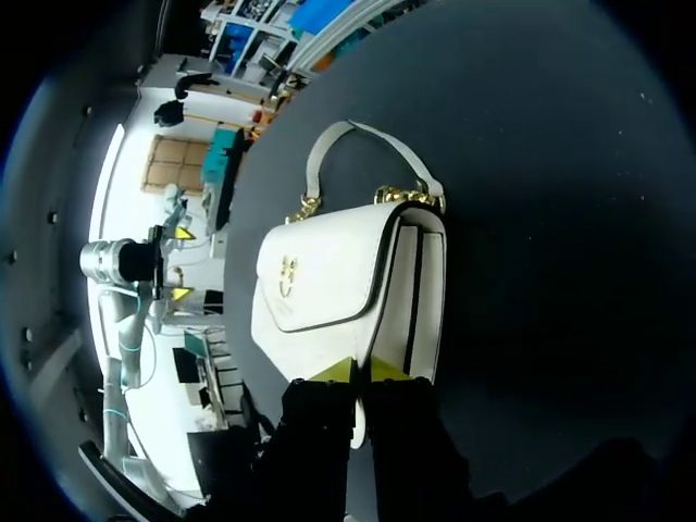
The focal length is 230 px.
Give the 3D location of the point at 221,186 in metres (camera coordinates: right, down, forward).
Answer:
(-0.873, -0.525, 1.194)

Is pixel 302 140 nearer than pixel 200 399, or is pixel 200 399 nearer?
pixel 302 140

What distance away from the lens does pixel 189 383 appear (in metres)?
2.505

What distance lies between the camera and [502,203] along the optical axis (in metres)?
0.108

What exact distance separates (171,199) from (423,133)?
1599mm

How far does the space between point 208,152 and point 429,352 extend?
158.3 centimetres

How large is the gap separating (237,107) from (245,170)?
120.63 inches

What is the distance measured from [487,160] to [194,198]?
10.862ft

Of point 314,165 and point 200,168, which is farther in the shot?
point 200,168

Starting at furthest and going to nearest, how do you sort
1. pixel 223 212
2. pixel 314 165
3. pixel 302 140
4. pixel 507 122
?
pixel 223 212 > pixel 302 140 > pixel 314 165 > pixel 507 122

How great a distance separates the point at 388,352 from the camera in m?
0.129

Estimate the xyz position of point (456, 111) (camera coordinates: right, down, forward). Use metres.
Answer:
(0.070, -0.116, 0.128)

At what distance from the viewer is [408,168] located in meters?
0.161

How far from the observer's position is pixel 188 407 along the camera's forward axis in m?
2.451

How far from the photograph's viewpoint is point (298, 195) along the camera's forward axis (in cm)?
29.5

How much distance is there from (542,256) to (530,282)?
15mm

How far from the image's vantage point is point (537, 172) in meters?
0.091

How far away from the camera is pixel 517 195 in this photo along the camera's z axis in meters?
0.101

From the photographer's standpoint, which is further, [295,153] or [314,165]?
[295,153]

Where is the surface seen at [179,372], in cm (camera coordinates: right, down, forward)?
(-254.7, 145.3, 227.5)

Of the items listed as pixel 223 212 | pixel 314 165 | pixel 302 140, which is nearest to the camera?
pixel 314 165

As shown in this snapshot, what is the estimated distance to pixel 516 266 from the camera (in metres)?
0.102

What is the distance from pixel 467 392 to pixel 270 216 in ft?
1.248
